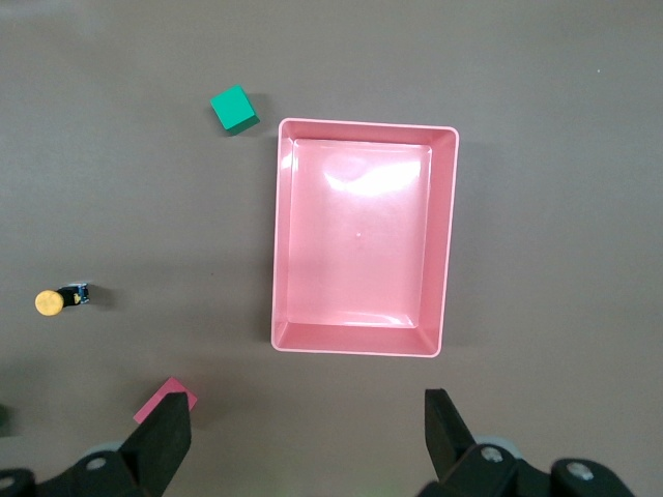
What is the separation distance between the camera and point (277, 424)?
689 mm

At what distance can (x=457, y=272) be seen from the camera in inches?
25.85

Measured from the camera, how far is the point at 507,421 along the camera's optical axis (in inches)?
27.18

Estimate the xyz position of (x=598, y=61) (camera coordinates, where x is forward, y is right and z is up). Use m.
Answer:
(0.617, 0.411, 0.293)

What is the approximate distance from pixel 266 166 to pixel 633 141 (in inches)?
23.01

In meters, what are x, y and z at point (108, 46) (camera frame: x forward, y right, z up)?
(0.611, -0.347, 0.314)

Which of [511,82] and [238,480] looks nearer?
[511,82]

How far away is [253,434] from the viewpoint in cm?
69.1

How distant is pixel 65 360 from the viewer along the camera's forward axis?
0.67m

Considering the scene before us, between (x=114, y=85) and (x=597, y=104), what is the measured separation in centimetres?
75.6

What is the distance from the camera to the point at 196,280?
65.7cm

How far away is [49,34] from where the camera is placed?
608 millimetres

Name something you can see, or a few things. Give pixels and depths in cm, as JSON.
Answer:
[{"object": "pink rectangular plastic bin", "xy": [363, 343], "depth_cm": 60.0}]

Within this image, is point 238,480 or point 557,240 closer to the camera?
point 557,240

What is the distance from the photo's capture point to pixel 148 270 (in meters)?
0.65

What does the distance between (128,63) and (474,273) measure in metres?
0.64

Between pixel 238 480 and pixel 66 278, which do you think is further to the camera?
pixel 238 480

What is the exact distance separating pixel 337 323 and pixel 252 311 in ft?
0.47
